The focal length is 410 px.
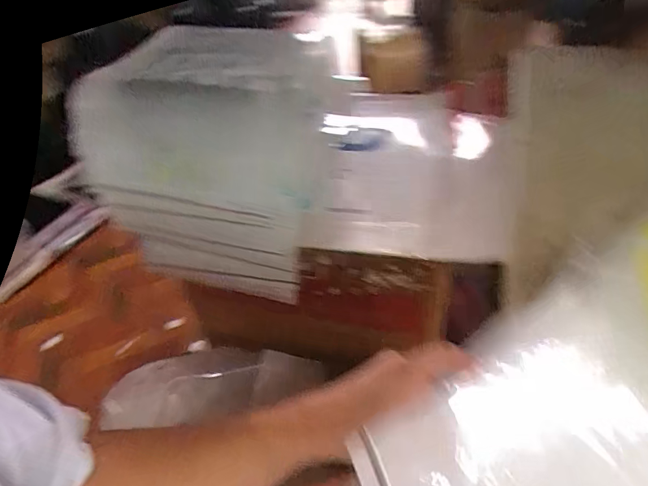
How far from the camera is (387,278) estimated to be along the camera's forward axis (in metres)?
0.777

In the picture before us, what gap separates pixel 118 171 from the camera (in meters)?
0.630

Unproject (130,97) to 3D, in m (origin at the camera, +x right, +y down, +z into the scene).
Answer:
(-0.285, -0.214, 0.609)

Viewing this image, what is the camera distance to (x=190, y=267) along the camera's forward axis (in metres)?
0.788

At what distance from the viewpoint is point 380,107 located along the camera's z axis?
3.443 ft

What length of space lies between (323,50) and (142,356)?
43.93 inches

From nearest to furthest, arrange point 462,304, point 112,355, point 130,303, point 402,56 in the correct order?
point 462,304 → point 112,355 → point 130,303 → point 402,56

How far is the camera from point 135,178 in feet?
2.070

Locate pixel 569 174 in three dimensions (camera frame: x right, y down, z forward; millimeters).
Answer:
(492, -136, 828)

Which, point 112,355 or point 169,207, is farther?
point 112,355

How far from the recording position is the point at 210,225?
66.8 centimetres

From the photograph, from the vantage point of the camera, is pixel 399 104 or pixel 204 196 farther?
pixel 399 104

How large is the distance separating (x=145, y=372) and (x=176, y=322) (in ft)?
1.499

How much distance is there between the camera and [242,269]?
0.749m

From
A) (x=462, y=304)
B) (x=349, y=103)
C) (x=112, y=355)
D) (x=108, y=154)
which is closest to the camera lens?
(x=108, y=154)

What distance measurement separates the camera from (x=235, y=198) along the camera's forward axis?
62.6cm

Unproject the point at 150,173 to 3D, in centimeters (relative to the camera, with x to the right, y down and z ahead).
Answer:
(-26.1, -10.4, 62.3)

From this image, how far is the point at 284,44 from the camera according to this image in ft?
2.882

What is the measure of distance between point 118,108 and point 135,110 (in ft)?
0.071

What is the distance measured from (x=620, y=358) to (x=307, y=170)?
61.2 cm

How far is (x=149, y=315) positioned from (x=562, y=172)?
52.82 inches

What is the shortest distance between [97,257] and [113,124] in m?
1.304

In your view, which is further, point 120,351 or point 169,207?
point 120,351
